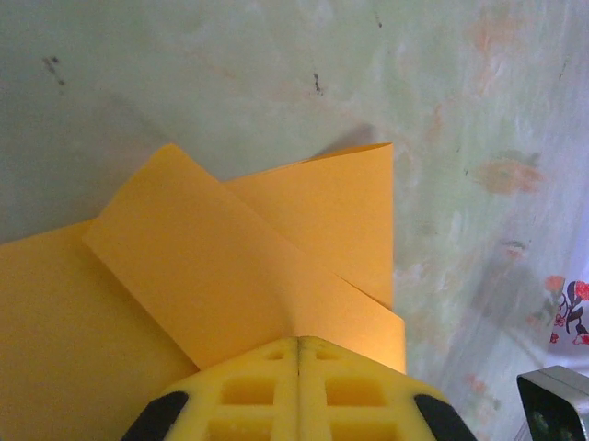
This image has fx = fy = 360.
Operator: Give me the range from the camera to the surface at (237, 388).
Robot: Depth: 7.2 cm.
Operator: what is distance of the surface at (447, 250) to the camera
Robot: Somewhere near 16.4 cm.
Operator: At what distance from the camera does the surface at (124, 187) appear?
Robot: I'd say 5.7 cm.
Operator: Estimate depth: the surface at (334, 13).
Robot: 8.3 cm from the camera.
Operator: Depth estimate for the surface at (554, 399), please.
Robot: Roughly 16.8 cm.
